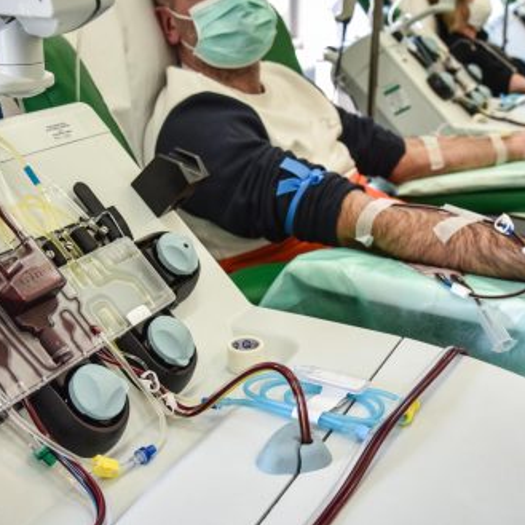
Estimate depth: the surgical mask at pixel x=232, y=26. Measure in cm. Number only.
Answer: 128.5
